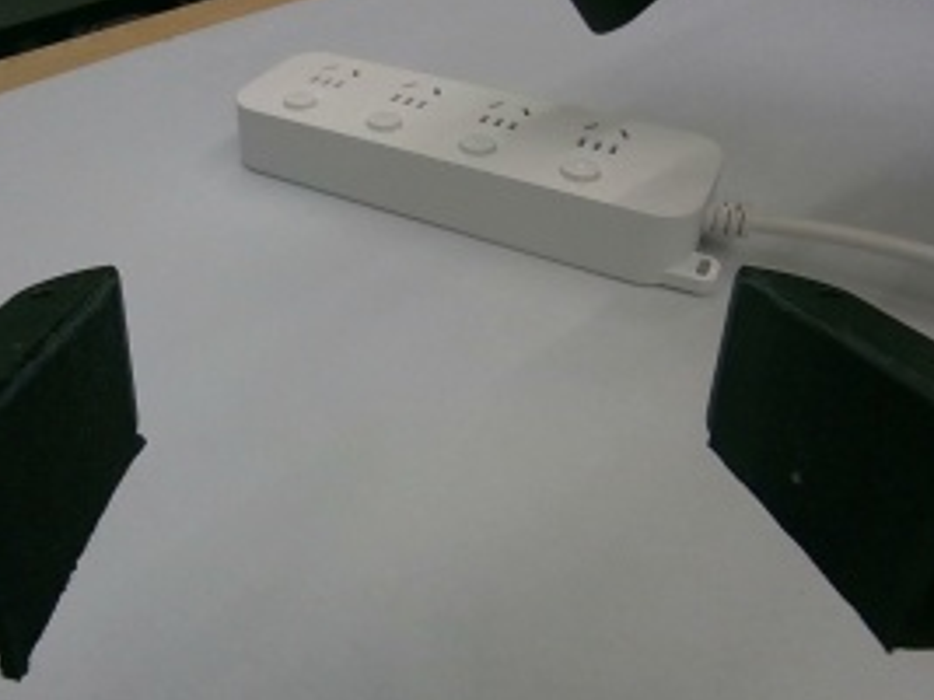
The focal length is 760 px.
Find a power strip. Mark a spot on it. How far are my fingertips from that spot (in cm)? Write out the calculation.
Where the fingertips would meet: at (438, 356), depth ≈ 11.2 cm
Power strip: at (568, 183), depth ≈ 28.6 cm
Ahead = object depth − fingertip depth = 28.6 − 11.2 = 17.4 cm
Right of the fingertips ≈ 6.4 cm
Down from the fingertips ≈ -6.2 cm
Total distance = √(ahead² + right² + down²) = √(17.4² + 6.4² + (-6.2)²) = 19.5 cm
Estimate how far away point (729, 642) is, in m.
0.187
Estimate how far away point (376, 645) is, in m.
0.189
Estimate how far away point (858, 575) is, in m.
0.083
